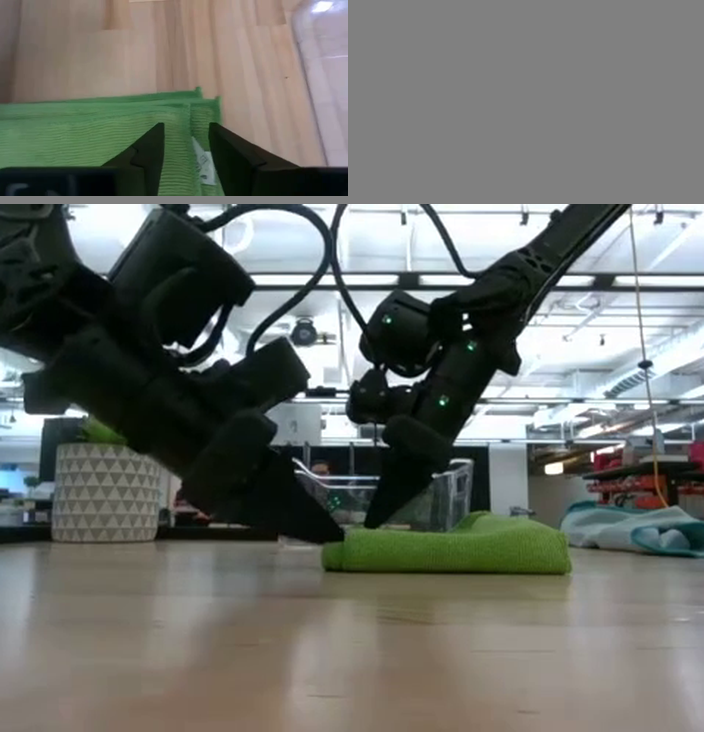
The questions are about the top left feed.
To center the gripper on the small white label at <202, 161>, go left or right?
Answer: Right.
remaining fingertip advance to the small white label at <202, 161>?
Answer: 10 millimetres.
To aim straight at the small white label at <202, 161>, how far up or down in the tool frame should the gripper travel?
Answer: Down: 33 millimetres.
